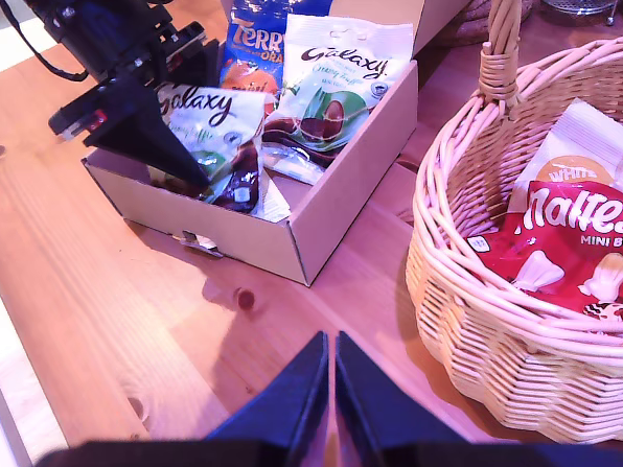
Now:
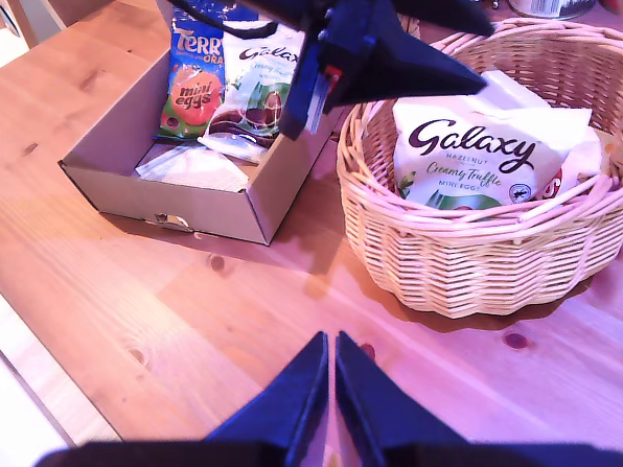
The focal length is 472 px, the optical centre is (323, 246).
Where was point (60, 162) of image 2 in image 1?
[83, 160]
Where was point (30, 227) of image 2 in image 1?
[48, 226]
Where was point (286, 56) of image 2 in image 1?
[356, 61]
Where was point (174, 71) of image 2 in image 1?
[226, 66]
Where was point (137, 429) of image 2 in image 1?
out of view
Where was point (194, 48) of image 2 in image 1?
[253, 42]
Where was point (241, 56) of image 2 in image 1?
[304, 57]
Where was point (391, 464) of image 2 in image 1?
on the gripper
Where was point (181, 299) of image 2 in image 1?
[197, 340]
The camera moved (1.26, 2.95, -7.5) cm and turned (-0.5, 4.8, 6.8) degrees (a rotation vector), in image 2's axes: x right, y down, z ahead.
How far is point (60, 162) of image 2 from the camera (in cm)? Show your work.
In image 1: (83, 160)
Lens distortion: small
Corrected for the turn = (83, 160) rotated by (0.5, -4.8, -6.8) degrees = (21, 184)
Shift in x = 21 - 60 = -39 px
Pixels from centre = 21 - 323 = -302 px
Depth = (focal length * move right - pixels from centre * move ahead) / shift = (472 * 1.26 - (-302) * (-7.5)) / (-39) = (594.72 - 2265) / (-39) = -1670.28 / (-39) = 42.8 cm
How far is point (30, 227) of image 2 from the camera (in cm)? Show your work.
In image 1: (48, 226)
Lens distortion: small
Corrected for the turn = (48, 226) rotated by (0.5, -4.8, -6.8) degrees = (-8, 258)
Shift in x = -8 - 30 = -38 px
Pixels from centre = -8 - 323 = -331 px
Depth = (focal length * move right - pixels from centre * move ahead) / shift = (472 * 1.26 - (-331) * (-7.5)) / (-38) = (594.72 - 2482.5) / (-38) = -1887.78 / (-38) = 49.7 cm
